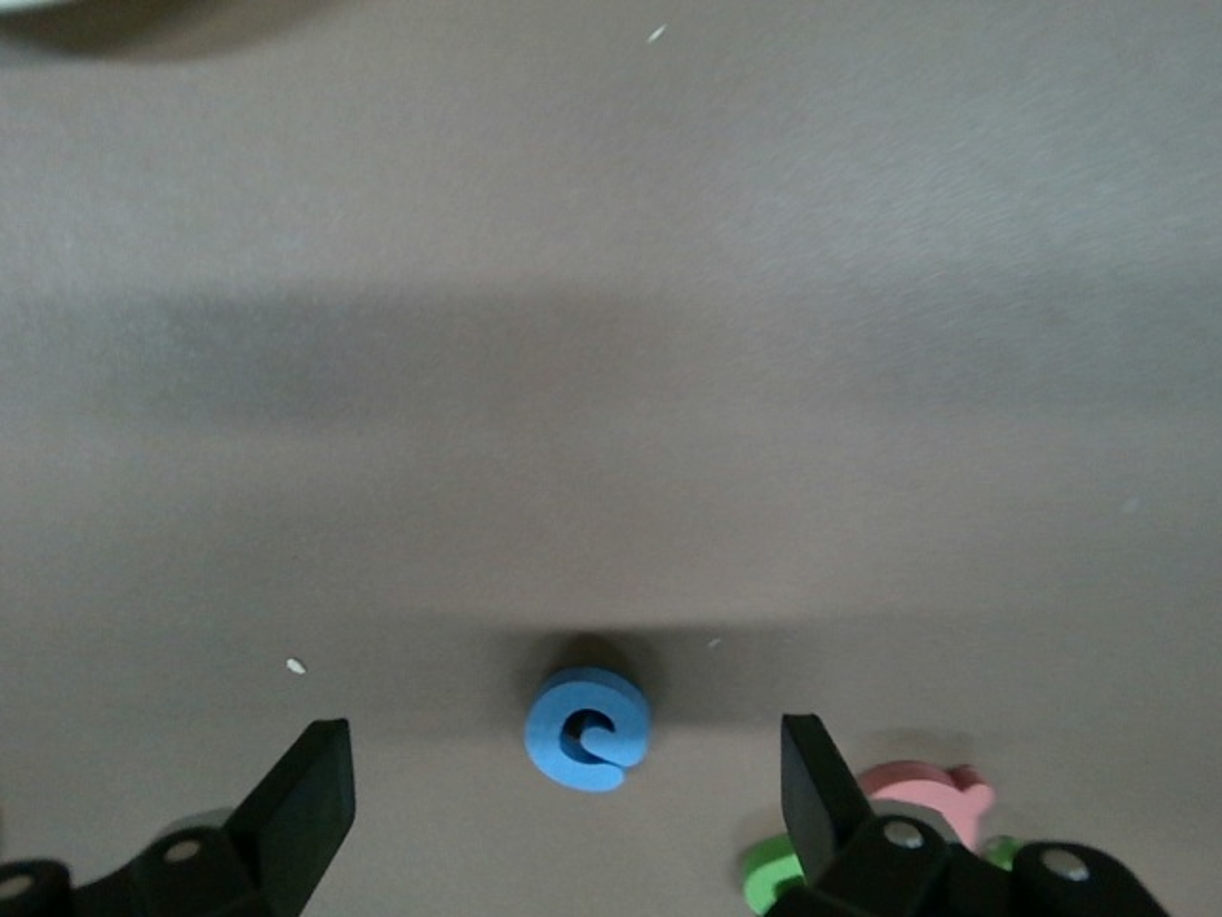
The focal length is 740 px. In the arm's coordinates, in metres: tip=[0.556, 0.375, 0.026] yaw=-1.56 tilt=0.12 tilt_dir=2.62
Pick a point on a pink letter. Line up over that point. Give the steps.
Pink letter: at (927, 793)
Going straight down, the gripper lands at: (577, 677)
Error right in the picture: about 0.091 m
Error up in the picture: about -0.033 m
Picture right, in the arm's axes = (cos(yaw), sin(yaw)) = (cos(-1.56), sin(-1.56)) = (0.011, -1.000)
Picture up, in the arm's axes = (-sin(yaw), cos(yaw)) = (1.000, 0.011)
Move = error right * picture right + error up * picture up = 0.091 * (0.011, -1.000) + (-0.033) * (1.000, 0.011) = (-0.032, -0.091) m
New position = tip + move = (0.556, 0.375) + (-0.032, -0.091) = (0.524, 0.284) m
Distance to move = sqrt((-0.032)^2 + (-0.091)^2) = 0.096 m
Lined up to begin with (within 0.02 m)? 0.096 >= 0.02, so no
